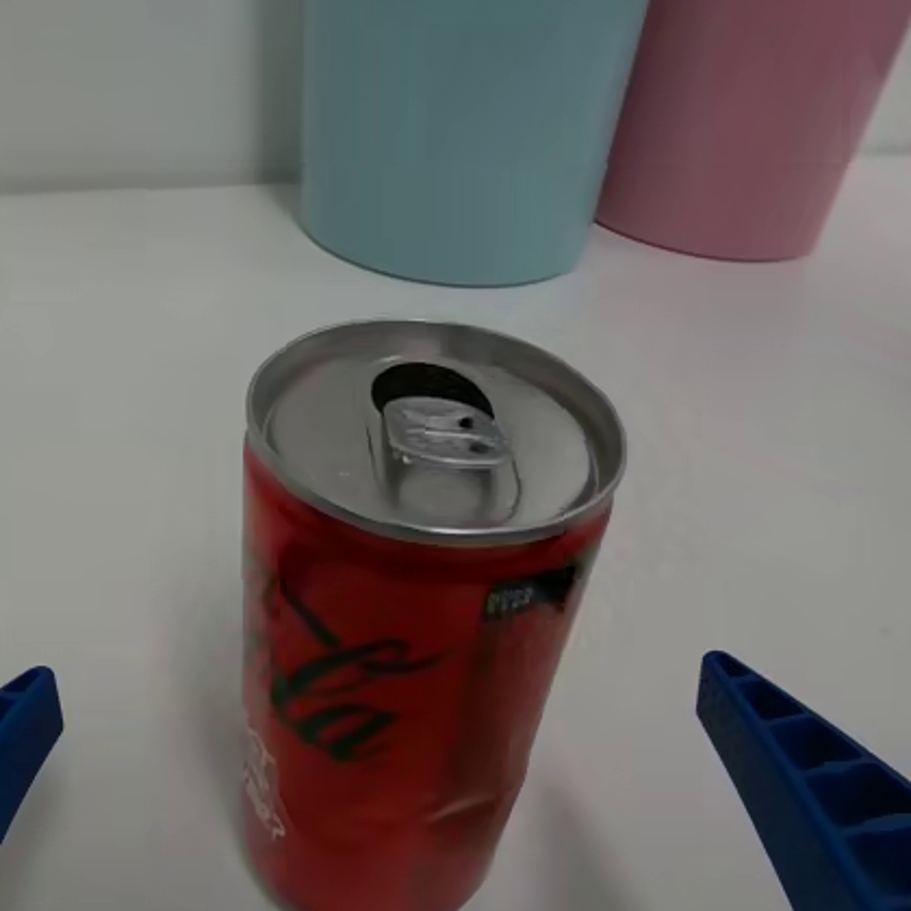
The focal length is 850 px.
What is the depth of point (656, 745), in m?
0.192
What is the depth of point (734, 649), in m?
0.219
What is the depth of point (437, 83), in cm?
34.3
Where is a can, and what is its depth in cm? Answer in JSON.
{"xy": [417, 549], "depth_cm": 9.8}
